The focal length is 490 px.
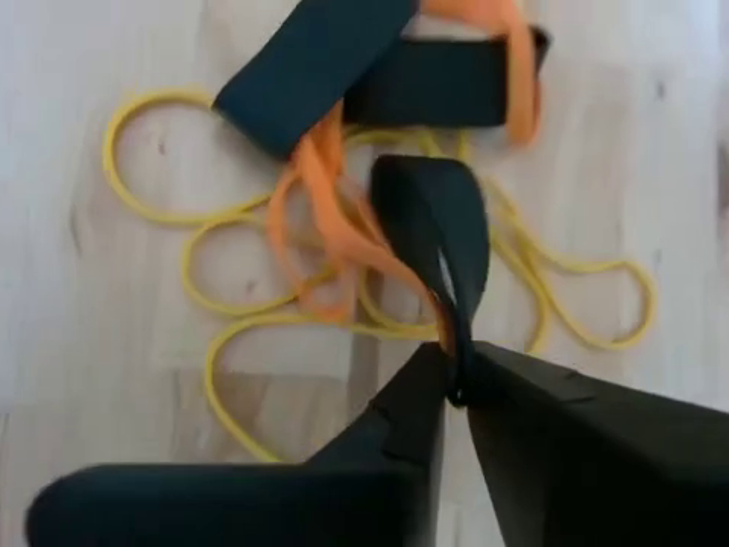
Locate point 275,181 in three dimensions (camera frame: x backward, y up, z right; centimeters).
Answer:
(-12.2, 2.2, -2.1)

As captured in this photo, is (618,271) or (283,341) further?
(618,271)

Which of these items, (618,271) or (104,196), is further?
(618,271)

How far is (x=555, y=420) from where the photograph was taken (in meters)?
0.061

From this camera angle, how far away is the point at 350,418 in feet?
0.402

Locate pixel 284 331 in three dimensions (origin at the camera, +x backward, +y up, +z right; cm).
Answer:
(-12.0, -1.4, -1.9)

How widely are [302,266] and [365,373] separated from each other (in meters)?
0.031

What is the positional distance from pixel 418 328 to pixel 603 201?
0.077 meters

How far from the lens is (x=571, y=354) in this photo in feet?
0.468

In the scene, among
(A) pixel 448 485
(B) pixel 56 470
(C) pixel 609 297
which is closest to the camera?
(B) pixel 56 470

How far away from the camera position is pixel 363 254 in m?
0.113

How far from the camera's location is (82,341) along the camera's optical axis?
4.25 inches

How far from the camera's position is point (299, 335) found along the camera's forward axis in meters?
0.120

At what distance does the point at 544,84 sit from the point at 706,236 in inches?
3.21

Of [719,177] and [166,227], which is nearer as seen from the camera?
[166,227]

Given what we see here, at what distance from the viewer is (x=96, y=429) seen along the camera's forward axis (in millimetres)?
107

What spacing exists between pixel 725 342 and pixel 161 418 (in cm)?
18.0

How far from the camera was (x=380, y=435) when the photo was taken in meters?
0.061

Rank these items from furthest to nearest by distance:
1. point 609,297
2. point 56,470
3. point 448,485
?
point 609,297
point 448,485
point 56,470

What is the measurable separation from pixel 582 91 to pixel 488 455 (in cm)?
12.3

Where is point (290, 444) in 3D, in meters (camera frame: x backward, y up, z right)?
(-0.118, -0.041, -0.017)

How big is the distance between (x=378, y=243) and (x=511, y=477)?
2.34 inches

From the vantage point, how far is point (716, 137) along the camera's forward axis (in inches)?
6.68
